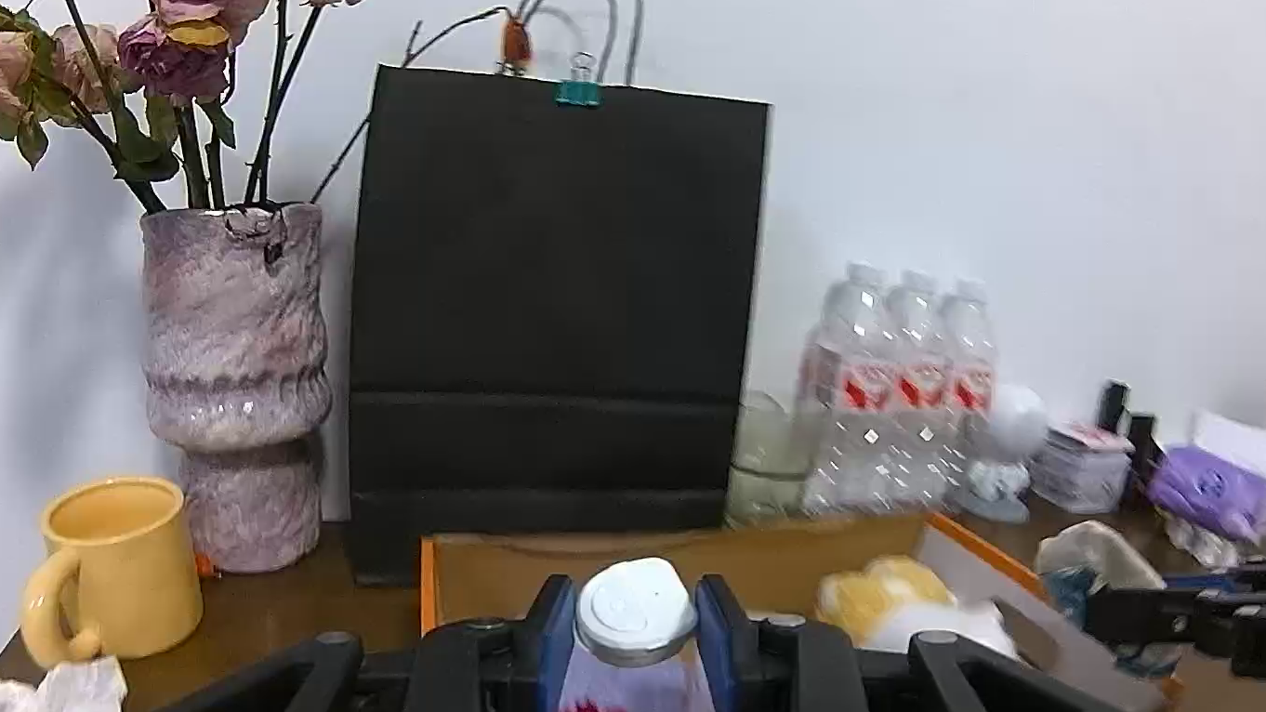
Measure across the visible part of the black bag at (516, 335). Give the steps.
True span ≈ 25.3 cm
Edge pixels: (351, 321), (746, 355)
Apparent span = √((746 − 351)² + (355 − 321)²) = 396 px
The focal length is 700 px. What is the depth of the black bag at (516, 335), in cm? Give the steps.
Distance from the camera = focal length × true span / apparent span = 700 × 25.3 / 396 = 44.7 cm
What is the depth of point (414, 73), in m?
0.369
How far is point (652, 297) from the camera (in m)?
0.438
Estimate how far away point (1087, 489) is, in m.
0.667
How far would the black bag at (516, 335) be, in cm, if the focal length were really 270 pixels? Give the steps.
Distance from the camera = focal length × true span / apparent span = 270 × 25.3 / 396 = 17.2 cm
